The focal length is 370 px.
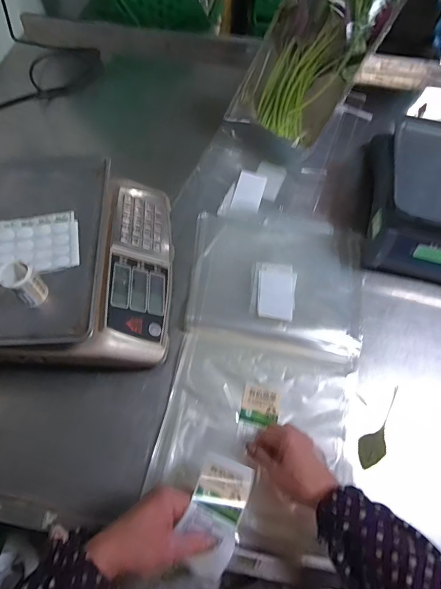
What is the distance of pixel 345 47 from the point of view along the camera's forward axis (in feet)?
2.017

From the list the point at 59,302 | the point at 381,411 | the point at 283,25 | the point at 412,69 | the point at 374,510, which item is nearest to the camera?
the point at 374,510

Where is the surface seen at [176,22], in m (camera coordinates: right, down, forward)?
(-0.121, -0.739, 0.972)

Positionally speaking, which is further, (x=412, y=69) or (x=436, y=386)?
(x=412, y=69)

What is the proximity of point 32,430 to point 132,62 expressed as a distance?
921 mm

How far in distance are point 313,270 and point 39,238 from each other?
46.0cm

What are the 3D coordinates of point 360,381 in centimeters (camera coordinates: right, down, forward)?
(21.1, 13.1, 59.1)

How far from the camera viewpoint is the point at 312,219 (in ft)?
2.401

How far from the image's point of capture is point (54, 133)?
0.946 m

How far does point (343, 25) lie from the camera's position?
60.1 centimetres

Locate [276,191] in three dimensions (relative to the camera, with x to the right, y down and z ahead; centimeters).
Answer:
(11.3, -21.1, 75.9)

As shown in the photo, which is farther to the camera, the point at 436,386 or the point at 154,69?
the point at 154,69

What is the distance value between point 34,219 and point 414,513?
2.243ft

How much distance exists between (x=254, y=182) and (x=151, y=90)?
524 mm

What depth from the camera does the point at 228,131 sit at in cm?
83.8

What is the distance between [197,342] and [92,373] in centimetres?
17.3

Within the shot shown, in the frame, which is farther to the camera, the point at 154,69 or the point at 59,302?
the point at 154,69

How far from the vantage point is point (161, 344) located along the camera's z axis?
0.570 m

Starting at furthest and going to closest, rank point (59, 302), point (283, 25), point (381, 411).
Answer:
point (283, 25) > point (381, 411) > point (59, 302)

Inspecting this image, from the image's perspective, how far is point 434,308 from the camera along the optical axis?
0.670 m

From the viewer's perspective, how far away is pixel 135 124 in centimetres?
107.0

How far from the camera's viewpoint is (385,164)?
0.678 meters

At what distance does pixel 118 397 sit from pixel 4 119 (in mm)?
714
